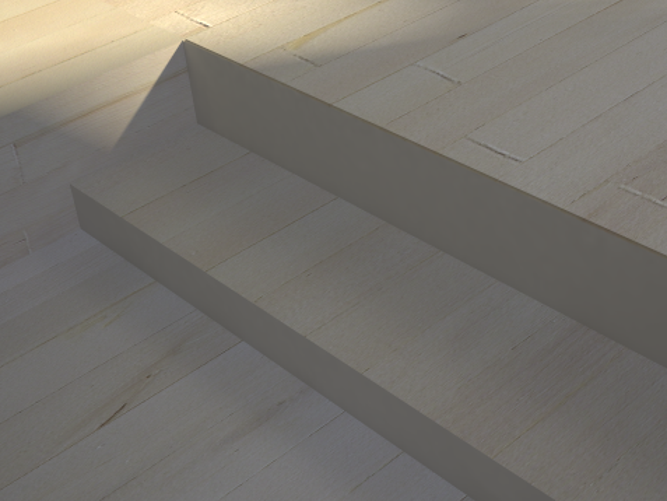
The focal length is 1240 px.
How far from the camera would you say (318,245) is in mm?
1942

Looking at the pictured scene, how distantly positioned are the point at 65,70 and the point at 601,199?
3.29 feet

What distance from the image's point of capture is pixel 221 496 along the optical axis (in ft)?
5.46

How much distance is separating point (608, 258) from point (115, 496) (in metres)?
0.72

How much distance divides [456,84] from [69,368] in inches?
29.1

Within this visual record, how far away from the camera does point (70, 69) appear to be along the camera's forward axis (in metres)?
2.17

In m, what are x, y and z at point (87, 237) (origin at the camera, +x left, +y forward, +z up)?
(0.43, 2.21, 0.03)

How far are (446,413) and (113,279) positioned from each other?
0.73 m

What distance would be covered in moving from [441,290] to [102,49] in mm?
815

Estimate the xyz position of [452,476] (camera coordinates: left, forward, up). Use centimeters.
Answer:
(-15, 162, -29)

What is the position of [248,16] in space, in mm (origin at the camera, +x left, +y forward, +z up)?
(159, 2280, 434)

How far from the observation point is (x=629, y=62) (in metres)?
1.97

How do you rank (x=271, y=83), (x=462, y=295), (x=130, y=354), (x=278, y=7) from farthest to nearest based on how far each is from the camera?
(x=278, y=7) > (x=271, y=83) > (x=130, y=354) > (x=462, y=295)

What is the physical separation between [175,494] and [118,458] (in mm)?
116

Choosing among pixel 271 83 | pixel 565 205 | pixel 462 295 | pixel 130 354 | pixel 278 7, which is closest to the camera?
pixel 565 205

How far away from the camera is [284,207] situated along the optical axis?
6.70 ft

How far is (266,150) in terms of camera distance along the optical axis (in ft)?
7.10

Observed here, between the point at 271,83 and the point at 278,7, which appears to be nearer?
the point at 271,83

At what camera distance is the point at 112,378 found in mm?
1885

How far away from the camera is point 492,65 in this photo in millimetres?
2013

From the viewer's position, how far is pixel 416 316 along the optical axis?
1.77 meters

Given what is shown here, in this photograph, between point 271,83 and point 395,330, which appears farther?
point 271,83

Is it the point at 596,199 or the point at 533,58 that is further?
the point at 533,58
